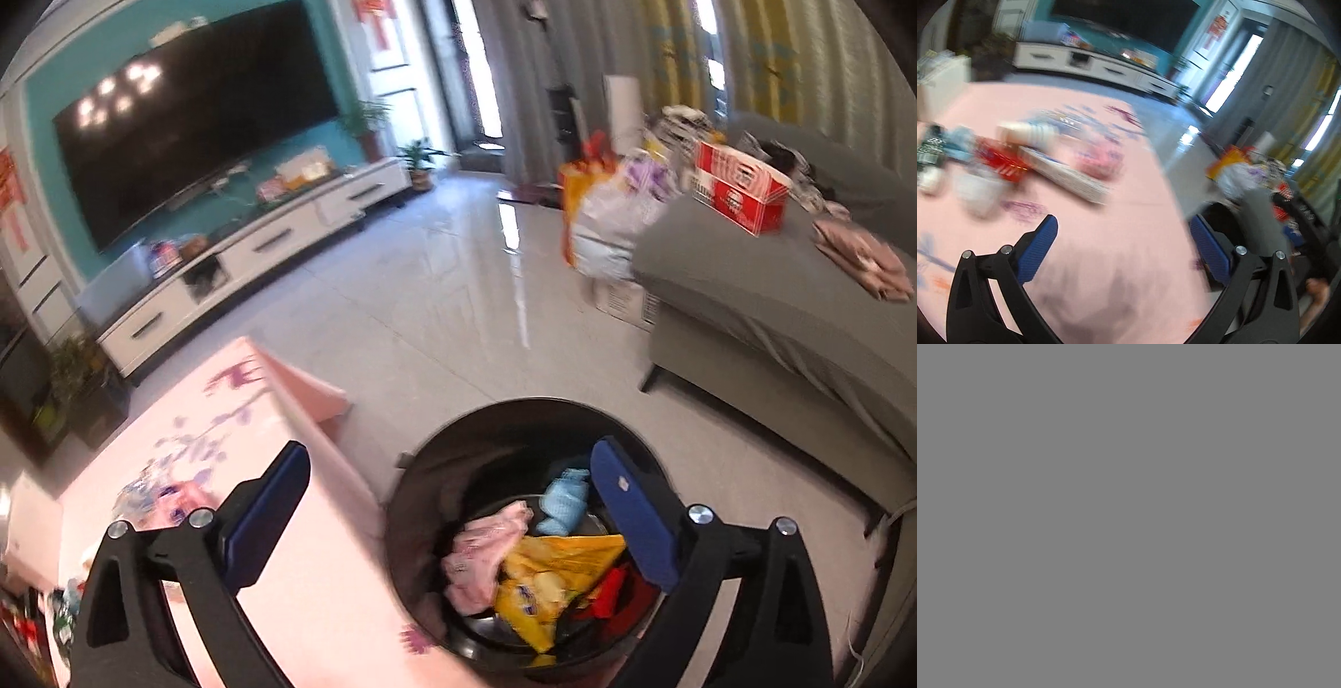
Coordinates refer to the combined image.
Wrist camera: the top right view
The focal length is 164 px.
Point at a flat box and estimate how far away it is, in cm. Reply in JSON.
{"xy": [1065, 172], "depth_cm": 21.4}
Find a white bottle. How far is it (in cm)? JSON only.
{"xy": [1031, 132], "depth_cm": 21.3}
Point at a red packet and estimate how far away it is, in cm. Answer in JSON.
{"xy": [1002, 162], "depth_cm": 16.8}
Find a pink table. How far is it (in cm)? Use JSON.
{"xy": [1103, 264], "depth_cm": 19.0}
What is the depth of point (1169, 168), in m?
1.145
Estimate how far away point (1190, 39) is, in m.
1.608
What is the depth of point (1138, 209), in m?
0.274
